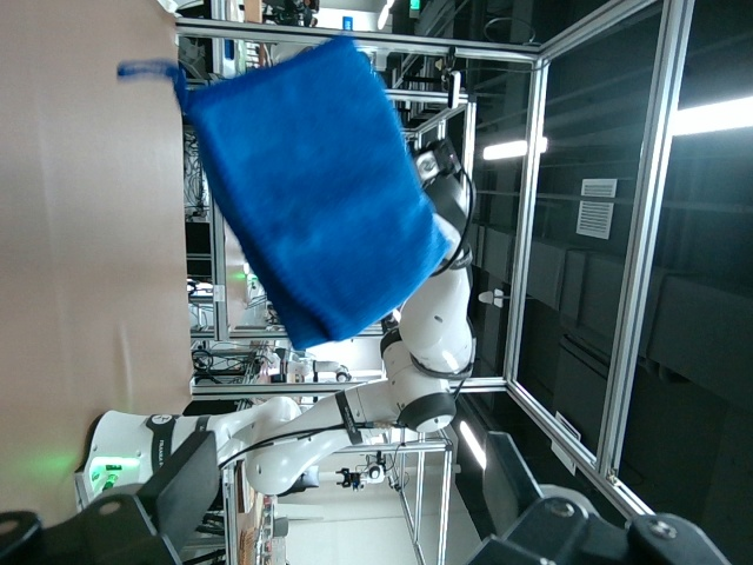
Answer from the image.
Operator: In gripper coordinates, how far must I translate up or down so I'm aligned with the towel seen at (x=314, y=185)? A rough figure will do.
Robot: The up/down offset of the towel seen at (x=314, y=185) from the tool axis, in the end effector's frame, is 11 cm up.
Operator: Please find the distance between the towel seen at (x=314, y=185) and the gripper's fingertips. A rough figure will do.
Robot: From the end effector fingertips to the towel it is 15 cm.
